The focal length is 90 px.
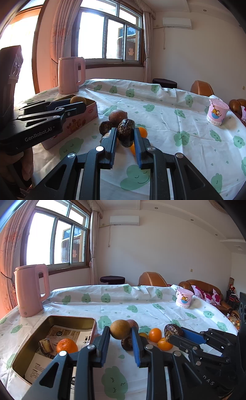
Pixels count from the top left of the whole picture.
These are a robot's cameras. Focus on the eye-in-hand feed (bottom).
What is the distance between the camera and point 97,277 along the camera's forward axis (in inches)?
92.60

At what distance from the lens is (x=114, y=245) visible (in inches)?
85.67

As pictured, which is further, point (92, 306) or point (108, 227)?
point (108, 227)

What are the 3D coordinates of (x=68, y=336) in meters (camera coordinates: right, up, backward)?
(-0.139, -0.082, -0.214)

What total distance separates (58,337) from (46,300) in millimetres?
282

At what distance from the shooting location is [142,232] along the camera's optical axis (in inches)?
75.57

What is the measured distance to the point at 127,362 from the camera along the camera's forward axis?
0.533 feet

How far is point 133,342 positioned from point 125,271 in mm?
2524

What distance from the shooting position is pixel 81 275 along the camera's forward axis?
73.70 inches

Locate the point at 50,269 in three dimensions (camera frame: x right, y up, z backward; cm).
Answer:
(-104.1, 54.6, -104.7)

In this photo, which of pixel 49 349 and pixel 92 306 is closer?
pixel 49 349

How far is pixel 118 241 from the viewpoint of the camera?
2.114 meters

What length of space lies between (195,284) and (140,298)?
2.562m

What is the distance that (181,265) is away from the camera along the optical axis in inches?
82.61

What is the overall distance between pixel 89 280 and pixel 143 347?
246.0 cm

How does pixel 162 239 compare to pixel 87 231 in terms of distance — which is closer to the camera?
pixel 87 231

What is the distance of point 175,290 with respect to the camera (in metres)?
0.527

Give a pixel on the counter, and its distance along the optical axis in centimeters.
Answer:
(138, 311), 36.9 centimeters
